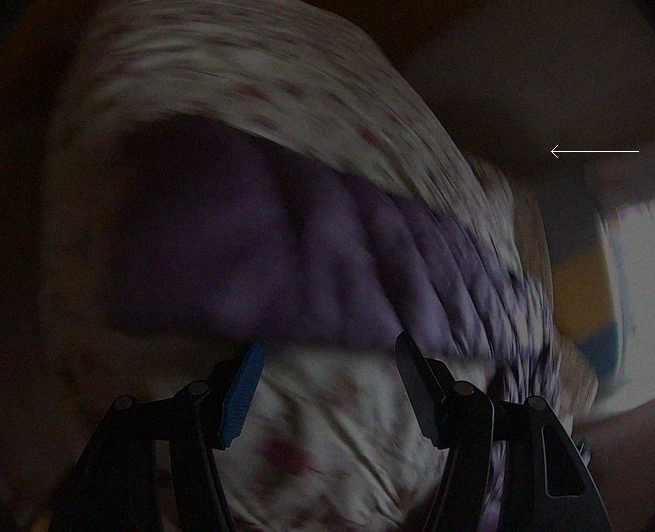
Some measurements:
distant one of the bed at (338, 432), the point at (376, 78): point at (376, 78)
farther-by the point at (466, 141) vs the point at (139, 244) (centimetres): 107.6
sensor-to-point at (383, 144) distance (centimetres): 26.7
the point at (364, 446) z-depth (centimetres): 12.9
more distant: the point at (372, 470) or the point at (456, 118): point at (456, 118)
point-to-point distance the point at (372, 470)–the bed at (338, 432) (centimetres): 4.3
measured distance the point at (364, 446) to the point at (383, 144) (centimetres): 27.7
